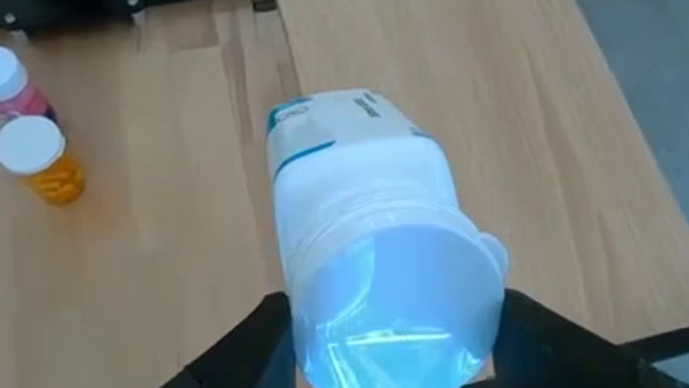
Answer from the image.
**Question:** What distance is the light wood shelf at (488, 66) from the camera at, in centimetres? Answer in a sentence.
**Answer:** The depth of the light wood shelf at (488, 66) is 35.3 cm.

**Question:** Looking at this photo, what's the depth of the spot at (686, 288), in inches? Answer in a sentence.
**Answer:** In camera coordinates, the spot at (686, 288) has a depth of 11.3 in.

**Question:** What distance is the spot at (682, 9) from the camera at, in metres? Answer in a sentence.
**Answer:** In camera coordinates, the spot at (682, 9) has a depth of 1.553 m.

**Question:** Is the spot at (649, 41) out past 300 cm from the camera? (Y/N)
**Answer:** N.

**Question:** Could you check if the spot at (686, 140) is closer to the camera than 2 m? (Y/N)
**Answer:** Y.

